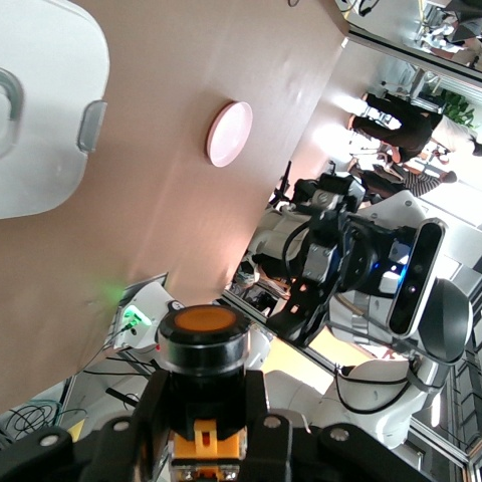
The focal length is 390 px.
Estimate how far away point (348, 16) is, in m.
1.356
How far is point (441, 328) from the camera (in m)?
0.376
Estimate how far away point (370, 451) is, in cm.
10.1
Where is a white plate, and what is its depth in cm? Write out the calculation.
Pixel: (230, 130)
Edge pixels: (214, 163), (244, 102)
Apparent size = √((244 − 214)² + (163 − 102)²) = 68 px
Real size ≈ 18.3 cm
Distance from the camera = focal length × real size / apparent size = 390 × 18.3 / 68 = 105.0 cm
